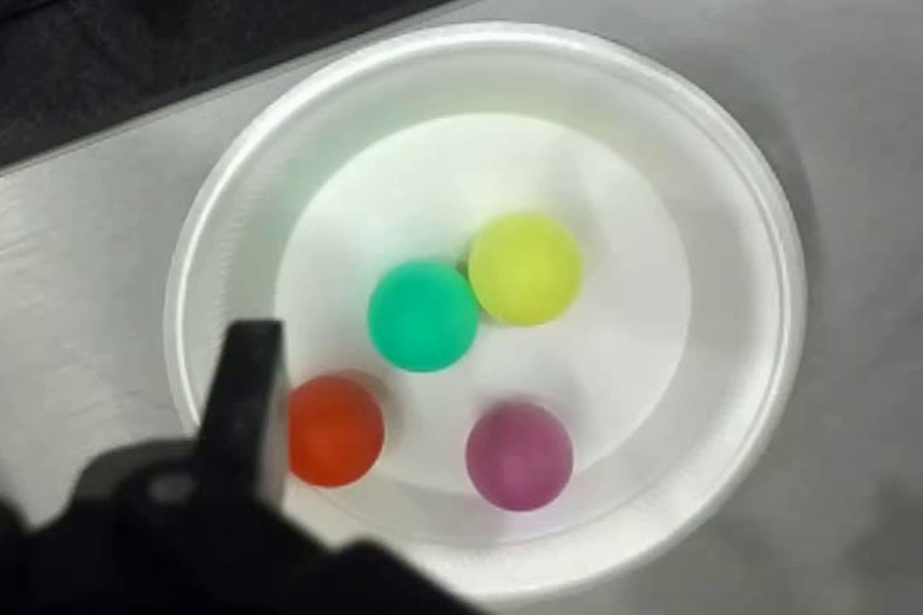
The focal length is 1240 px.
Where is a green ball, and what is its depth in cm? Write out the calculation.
Position in the image: (425, 320)
Endpoints: (422, 261), (422, 372)
Apparent size = 372 - 261 = 111 px
Actual size: about 3.9 cm
Distance = focal length * actual size / apparent size = 1240 * 3.9 / 111 = 43.6 cm
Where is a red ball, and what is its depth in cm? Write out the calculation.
Position in the image: (335, 416)
Endpoints: (336, 375), (336, 485)
Apparent size = 485 - 375 = 110 px
Actual size: about 3.9 cm
Distance = focal length * actual size / apparent size = 1240 * 3.9 / 110 = 44.0 cm
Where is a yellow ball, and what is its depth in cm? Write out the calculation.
Position in the image: (523, 261)
Endpoints: (467, 269), (580, 269)
Apparent size = 580 - 467 = 113 px
Actual size: about 3.9 cm
Distance = focal length * actual size / apparent size = 1240 * 3.9 / 113 = 42.8 cm
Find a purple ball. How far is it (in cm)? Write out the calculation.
Position in the image: (523, 441)
Endpoints: (480, 418), (557, 495)
Apparent size = sqrt((557 - 480)^2 + (495 - 418)^2) = 109 px
Actual size: about 3.8 cm
Distance = focal length * actual size / apparent size = 1240 * 3.8 / 109 = 43.2 cm
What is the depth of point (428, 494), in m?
0.48
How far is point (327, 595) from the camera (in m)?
0.09
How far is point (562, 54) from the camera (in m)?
0.40
